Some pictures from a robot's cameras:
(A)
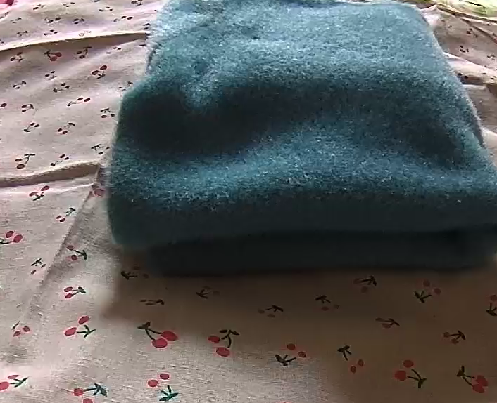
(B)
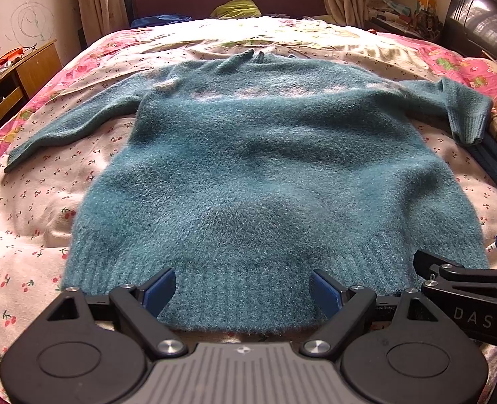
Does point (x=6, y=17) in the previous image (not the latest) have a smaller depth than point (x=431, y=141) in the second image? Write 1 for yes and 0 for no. 0
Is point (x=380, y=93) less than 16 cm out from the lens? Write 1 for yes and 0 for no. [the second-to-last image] 0
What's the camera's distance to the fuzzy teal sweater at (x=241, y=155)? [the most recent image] 27.9 cm
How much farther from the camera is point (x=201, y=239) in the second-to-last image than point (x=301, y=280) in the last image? 9.3 cm
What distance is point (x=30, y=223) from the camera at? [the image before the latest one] 29.3 cm
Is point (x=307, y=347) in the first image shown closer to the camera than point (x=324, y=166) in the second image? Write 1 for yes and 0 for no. 1
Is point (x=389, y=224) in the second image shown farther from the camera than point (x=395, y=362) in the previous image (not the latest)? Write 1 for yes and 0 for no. 0
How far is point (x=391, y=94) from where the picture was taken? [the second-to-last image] 29.0 cm
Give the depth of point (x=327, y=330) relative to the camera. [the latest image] 6.7 cm
